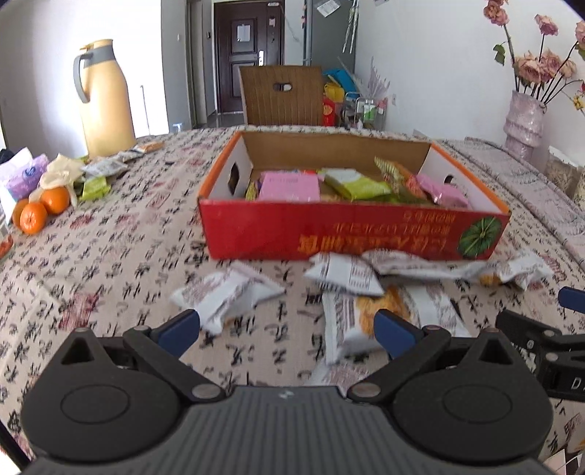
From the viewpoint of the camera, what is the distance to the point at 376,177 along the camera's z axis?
427mm

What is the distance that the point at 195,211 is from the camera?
335 mm

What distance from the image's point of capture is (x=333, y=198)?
33.6cm

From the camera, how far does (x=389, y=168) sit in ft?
1.126

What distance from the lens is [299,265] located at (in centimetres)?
25.8

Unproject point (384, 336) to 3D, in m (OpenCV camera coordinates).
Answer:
(0.046, 0.043, 0.119)

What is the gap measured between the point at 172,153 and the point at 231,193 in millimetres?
316

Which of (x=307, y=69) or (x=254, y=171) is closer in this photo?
(x=254, y=171)

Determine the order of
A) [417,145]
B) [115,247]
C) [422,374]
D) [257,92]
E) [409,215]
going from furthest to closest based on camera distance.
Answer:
1. [257,92]
2. [417,145]
3. [115,247]
4. [409,215]
5. [422,374]

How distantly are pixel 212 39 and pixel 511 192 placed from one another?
4705 millimetres

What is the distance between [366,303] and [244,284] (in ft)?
0.309

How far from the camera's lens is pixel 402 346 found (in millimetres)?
102

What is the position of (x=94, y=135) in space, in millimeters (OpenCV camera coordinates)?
(-464, -263, 498)

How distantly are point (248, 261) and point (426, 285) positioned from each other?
16.8 cm

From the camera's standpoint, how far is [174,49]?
7.268ft

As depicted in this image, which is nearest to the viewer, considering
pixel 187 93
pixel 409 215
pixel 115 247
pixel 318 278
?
pixel 318 278

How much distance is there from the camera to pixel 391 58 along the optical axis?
1.611m

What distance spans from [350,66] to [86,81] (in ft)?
9.420

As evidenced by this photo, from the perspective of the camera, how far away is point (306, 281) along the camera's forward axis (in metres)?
0.243

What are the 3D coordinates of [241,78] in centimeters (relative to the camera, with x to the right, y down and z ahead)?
(-19.9, -71.4, 100.6)

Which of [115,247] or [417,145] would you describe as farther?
[417,145]

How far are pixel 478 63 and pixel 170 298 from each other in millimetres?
1341

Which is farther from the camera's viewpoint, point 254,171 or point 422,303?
point 254,171
